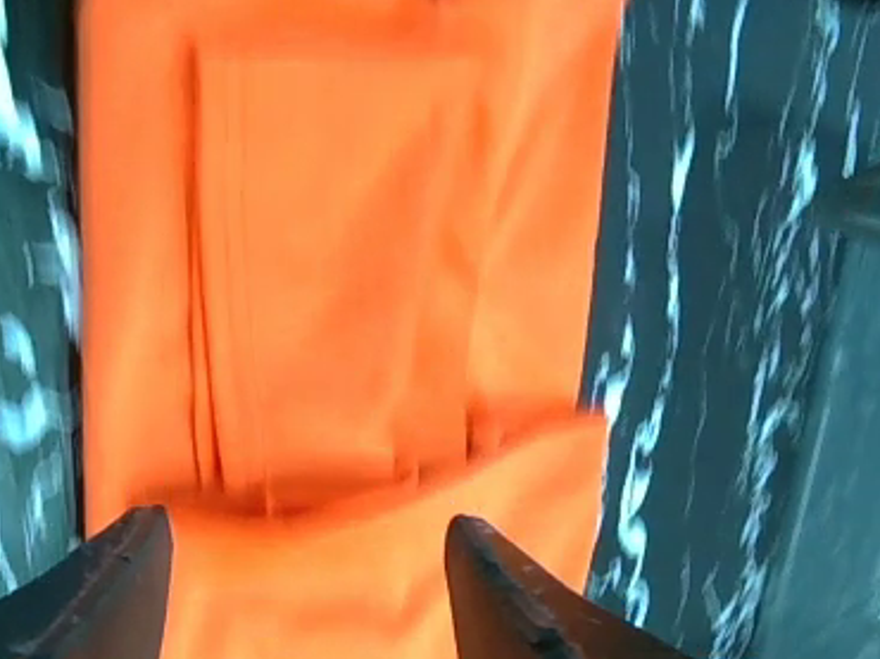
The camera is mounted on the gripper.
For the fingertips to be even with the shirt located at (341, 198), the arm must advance 16 centimeters.
